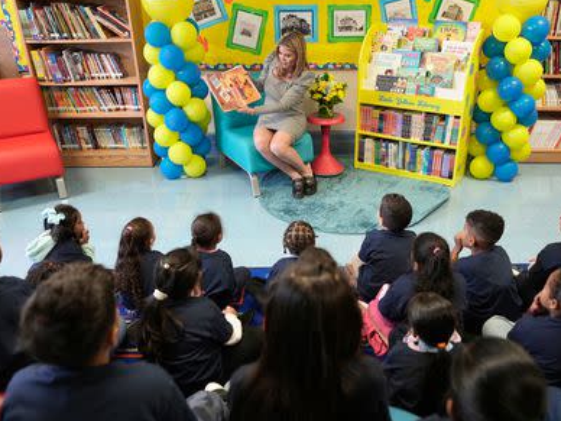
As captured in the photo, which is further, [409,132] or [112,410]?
[409,132]

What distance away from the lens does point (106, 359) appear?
1.21 m

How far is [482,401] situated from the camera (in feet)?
3.11

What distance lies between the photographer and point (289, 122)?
166 inches

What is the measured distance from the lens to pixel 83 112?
4.73 meters

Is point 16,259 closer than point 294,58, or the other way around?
point 16,259

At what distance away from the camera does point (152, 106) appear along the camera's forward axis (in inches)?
170

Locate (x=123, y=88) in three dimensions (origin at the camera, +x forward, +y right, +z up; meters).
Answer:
(4.74, -1.41, 1.09)

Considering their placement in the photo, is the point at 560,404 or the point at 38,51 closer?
the point at 560,404

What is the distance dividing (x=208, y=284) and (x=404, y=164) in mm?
2681

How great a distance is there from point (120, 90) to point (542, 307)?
4.00 metres

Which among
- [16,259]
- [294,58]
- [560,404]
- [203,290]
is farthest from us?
[294,58]

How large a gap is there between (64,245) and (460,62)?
3.12 metres

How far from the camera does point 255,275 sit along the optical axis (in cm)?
301

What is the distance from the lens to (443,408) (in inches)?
46.2

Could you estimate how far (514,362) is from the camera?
95 centimetres

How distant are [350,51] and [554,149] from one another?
82.8 inches

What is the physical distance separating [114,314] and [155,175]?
357 cm

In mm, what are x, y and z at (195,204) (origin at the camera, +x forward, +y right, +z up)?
(4083, -661, 44)

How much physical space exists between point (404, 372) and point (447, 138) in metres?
2.84

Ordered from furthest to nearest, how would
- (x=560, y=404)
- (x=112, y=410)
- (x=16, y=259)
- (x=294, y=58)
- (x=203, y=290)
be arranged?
(x=294, y=58)
(x=16, y=259)
(x=203, y=290)
(x=560, y=404)
(x=112, y=410)

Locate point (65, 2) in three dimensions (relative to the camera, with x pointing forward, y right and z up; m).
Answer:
(4.44, -1.79, 1.74)

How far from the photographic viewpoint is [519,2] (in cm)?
372
